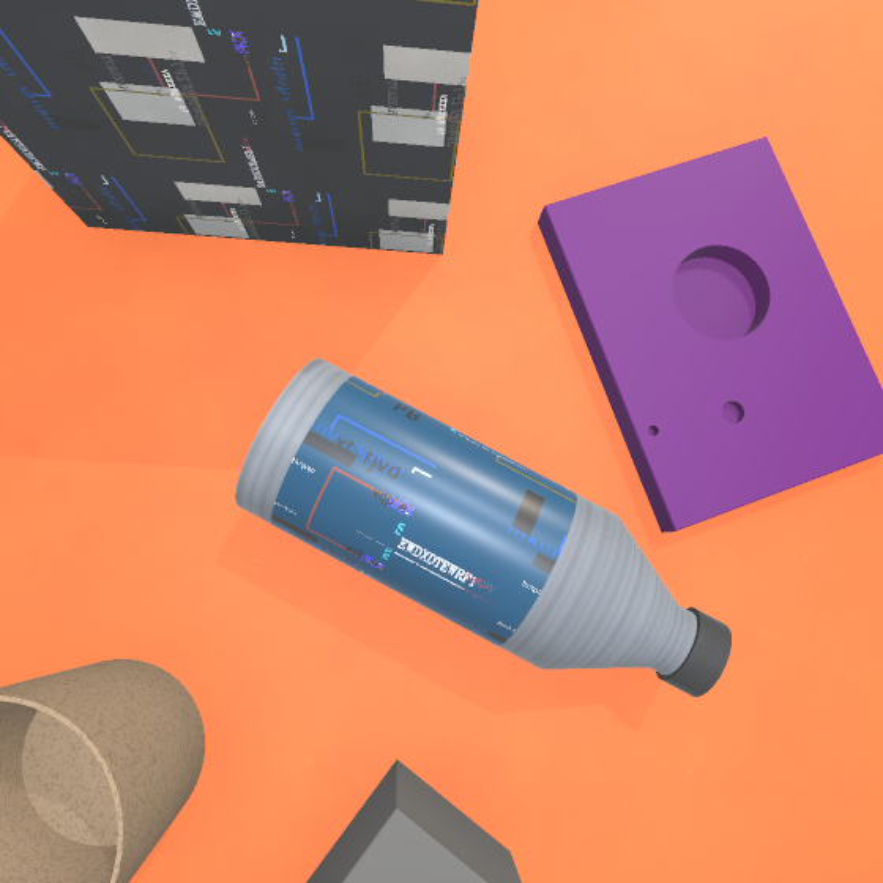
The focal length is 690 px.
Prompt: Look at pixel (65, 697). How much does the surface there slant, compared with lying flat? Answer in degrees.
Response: Roughly 88 deg

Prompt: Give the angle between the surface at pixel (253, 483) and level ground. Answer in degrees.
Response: Roughly 44 deg

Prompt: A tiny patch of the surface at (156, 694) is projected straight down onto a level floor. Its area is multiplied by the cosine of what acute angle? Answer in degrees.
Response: Roughly 87 deg

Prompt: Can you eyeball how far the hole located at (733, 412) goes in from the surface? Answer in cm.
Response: Roughly 0.5 centimeters

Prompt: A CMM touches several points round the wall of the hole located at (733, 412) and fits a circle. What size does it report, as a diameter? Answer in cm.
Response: Roughly 1.0 centimeters

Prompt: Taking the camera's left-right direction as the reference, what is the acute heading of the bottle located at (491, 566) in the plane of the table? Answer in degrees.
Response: Roughly 28 deg

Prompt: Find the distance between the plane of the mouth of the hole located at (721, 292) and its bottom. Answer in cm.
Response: Roughly 1.3 centimeters

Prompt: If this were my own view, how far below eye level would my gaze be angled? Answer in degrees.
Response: Roughly 80 deg

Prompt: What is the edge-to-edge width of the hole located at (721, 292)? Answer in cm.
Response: Roughly 4.4 centimeters

